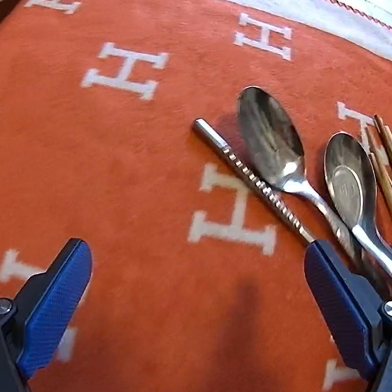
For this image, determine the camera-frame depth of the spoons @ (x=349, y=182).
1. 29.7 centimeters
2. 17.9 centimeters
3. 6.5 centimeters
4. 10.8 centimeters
2
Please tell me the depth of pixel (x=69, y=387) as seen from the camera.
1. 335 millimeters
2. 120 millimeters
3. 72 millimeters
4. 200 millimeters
2
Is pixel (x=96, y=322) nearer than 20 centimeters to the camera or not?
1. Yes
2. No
1
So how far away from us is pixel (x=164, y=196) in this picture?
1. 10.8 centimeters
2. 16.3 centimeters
2
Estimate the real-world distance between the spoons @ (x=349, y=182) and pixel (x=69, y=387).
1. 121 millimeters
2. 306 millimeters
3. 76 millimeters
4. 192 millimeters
4
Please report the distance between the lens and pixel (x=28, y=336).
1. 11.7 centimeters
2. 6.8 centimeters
2
